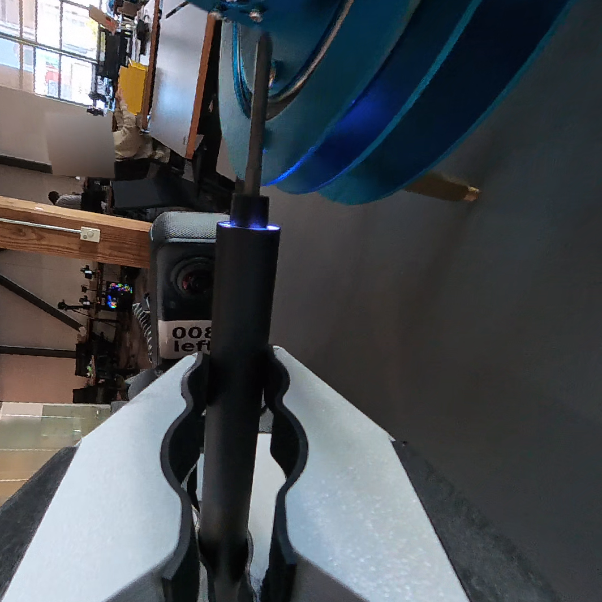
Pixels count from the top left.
Q: Where along the depth axis is pixel 473,434, counting from the camera in mm?
A: 146mm
Q: How far away does the dark grey counter at 576,378 sit from the point where this was shot in mm?
A: 124mm
Q: From where this photo was taken, how far away is pixel 562,282 in mm?
A: 133mm
